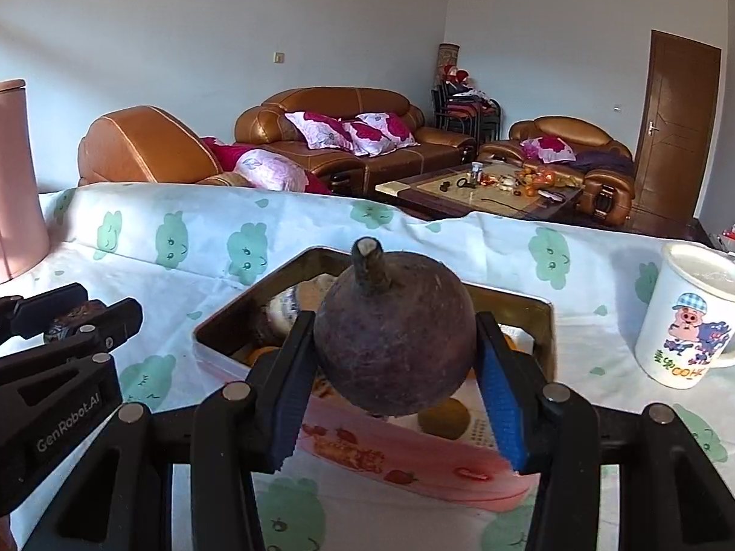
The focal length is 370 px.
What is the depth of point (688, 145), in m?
3.141
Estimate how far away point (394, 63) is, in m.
3.796
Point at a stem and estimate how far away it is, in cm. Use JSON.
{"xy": [374, 281], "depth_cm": 9.4}
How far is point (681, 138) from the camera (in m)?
3.174
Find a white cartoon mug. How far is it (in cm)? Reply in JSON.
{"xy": [702, 305], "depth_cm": 18.9}
